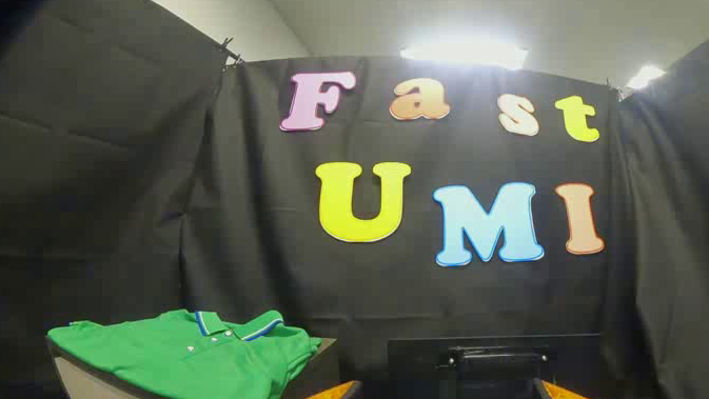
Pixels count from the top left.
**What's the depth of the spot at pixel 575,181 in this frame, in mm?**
1119 mm from the camera.

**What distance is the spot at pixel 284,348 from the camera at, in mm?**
Estimated at 397 mm.

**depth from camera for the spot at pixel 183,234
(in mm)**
Roughly 1059 mm from the viewpoint.

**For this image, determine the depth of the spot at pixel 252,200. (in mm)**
Roughly 1177 mm.

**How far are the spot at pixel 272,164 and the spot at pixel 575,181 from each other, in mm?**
About 1130 mm apart.

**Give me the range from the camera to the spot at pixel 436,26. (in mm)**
Somewhere near 2615 mm.

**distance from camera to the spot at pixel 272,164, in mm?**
The spot at pixel 272,164 sits about 1222 mm away.

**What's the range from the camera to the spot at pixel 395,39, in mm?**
Its depth is about 2850 mm.

